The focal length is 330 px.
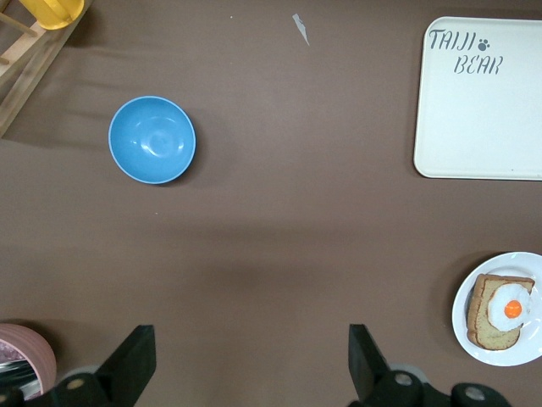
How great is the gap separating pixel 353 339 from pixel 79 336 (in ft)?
2.085

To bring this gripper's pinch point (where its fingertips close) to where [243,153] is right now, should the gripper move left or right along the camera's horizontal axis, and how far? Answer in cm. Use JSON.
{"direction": "left", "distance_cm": 4.2}

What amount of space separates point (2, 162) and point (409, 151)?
2.299ft

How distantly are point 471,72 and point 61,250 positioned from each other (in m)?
0.781

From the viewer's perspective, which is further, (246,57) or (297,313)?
(297,313)

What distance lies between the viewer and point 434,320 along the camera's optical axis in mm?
621

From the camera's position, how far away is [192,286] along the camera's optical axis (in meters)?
0.596

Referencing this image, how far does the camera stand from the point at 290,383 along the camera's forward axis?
63.0cm

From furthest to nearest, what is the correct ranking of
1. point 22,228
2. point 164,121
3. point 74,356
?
point 74,356, point 22,228, point 164,121

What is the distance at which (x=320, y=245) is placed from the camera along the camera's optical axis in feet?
1.946

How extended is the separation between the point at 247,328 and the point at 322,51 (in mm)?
508

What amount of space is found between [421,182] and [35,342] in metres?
0.722

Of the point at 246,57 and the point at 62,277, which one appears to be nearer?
the point at 246,57

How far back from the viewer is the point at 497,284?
57.5 cm

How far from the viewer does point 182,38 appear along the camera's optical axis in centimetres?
53.5

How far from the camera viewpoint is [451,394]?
0.322 ft

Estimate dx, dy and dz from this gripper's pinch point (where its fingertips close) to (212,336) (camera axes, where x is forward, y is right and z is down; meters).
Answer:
(0.447, -0.103, 0.178)

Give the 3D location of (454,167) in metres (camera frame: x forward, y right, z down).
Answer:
(0.579, 0.321, -0.071)

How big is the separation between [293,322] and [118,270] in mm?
333

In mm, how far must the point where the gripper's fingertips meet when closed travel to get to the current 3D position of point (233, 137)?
440

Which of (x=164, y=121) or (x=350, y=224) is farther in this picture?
(x=350, y=224)

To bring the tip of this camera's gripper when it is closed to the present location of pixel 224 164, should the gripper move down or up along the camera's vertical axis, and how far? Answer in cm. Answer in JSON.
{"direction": "up", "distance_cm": 13.6}

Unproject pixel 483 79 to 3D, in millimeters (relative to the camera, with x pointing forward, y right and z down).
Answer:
(560, 362, -220)

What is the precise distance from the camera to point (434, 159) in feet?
1.891

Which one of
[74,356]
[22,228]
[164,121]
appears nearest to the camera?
[164,121]

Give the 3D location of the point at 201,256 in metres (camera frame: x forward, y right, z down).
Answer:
(0.589, -0.129, 0.088)

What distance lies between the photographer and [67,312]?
597 mm
